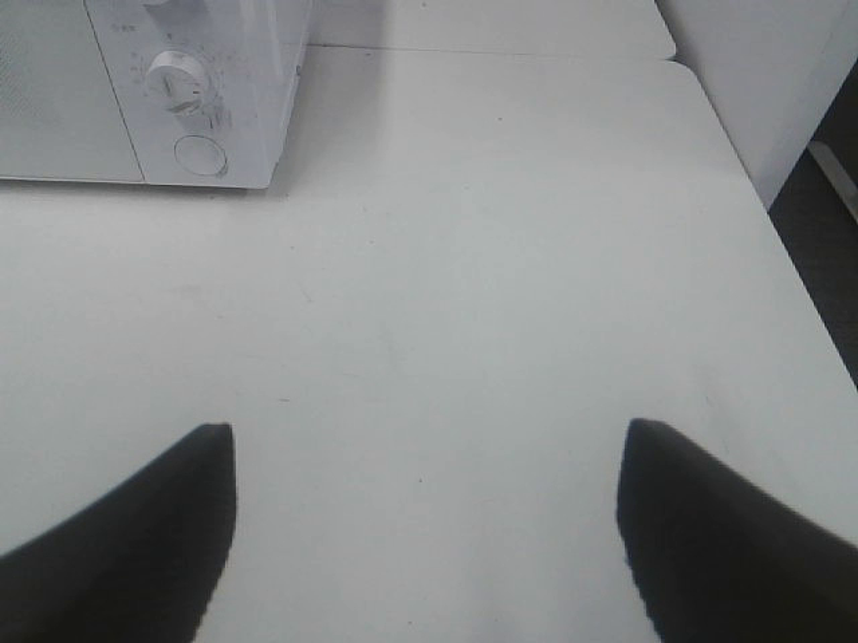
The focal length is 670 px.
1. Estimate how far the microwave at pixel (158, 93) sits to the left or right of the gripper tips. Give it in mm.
That's 166 millimetres left.
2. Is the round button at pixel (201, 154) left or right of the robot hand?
Left, no doubt.
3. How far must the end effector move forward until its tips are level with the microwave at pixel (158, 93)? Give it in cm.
About 35.2 centimetres.
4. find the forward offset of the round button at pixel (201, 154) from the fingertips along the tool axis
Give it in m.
The round button at pixel (201, 154) is 0.394 metres ahead.
